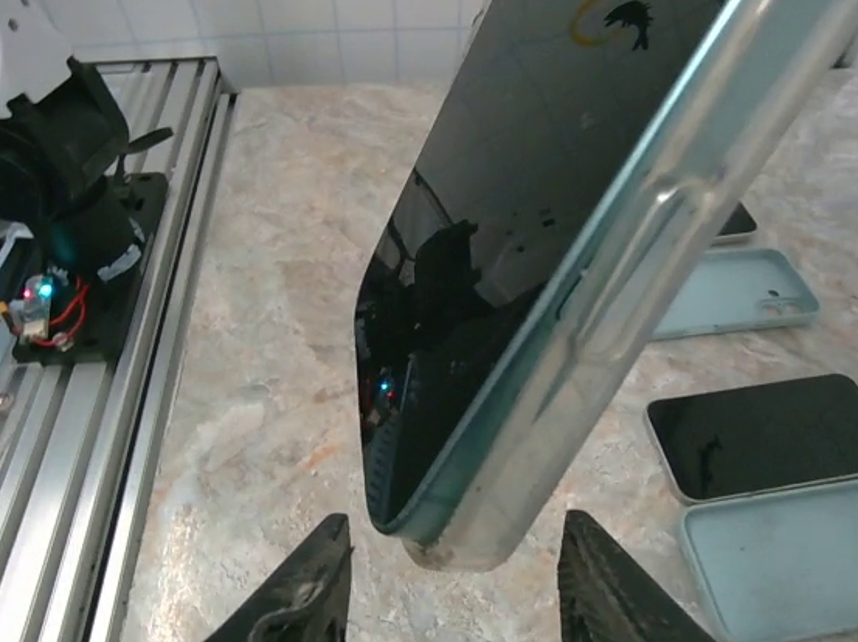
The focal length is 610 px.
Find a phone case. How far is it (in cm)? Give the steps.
Position in the image: (799, 563)
Edge pixels: (801, 489), (825, 633)
Apparent span = √((825 − 801)² + (633 − 489)²) = 146 px
Physical span ≈ 7.8 cm
Distance from the camera = focal length × physical span / apparent span = 610 × 7.8 / 146 = 32.6 cm
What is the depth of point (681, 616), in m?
0.06
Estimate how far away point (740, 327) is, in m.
0.43
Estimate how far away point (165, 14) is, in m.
0.63
